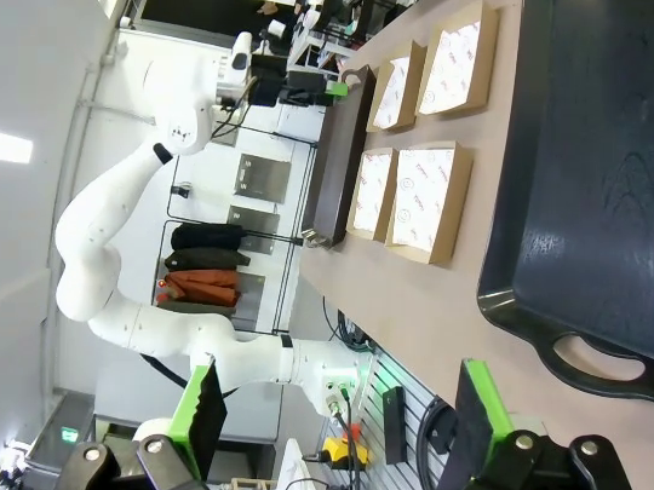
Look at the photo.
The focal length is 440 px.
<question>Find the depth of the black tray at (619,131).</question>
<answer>about 1 foot</answer>
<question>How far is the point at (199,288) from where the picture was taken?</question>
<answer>about 13 feet</answer>
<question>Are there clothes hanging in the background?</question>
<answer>Yes, several garments are hanging near the wall.</answer>
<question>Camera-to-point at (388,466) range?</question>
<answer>about 3 feet</answer>
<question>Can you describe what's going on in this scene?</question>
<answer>The view looks sideways across a tabletop holding dark trays and several cardboard boxes lined with printed paper. A white robot arm stands beside the table, and the green-and-black fingers of the gripper show at the edge of the picture. Behind them is a white-walled room with hanging clothes and metal panels.</answer>
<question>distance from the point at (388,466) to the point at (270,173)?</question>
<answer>about 12 feet</answer>
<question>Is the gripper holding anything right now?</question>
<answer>No, nothing</answer>
